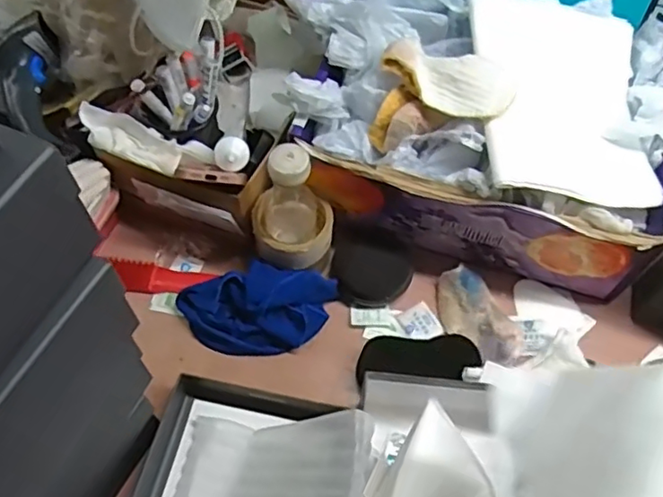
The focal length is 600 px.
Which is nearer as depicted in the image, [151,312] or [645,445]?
[645,445]

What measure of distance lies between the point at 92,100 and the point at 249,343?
35.5 cm

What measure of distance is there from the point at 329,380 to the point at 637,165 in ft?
1.303

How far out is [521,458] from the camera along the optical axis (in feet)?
1.344

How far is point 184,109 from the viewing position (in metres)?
0.687

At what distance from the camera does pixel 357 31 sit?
671 mm

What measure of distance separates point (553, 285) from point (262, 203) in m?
0.352

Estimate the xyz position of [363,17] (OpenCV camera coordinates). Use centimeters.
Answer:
(3.5, -25.3, 65.8)

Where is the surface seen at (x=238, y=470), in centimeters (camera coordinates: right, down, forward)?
(-9.1, 21.7, 59.1)

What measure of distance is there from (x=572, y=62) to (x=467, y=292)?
28.2cm

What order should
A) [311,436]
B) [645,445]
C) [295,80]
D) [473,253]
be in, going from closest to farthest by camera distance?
[645,445], [311,436], [295,80], [473,253]

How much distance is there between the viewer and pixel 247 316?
0.660 m

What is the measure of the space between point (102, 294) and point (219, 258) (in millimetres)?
318

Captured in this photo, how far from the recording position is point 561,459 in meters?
0.383

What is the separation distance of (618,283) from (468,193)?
0.682 feet

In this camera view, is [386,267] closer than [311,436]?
No

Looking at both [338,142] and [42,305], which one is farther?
[338,142]

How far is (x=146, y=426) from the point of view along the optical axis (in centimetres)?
57.9

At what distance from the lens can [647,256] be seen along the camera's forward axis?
61.7 centimetres

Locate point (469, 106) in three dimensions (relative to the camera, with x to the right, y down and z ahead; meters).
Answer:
(0.138, -0.142, 0.598)

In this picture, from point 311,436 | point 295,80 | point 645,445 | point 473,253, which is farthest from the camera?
point 473,253

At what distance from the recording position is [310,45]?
2.623ft

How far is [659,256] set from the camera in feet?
2.021
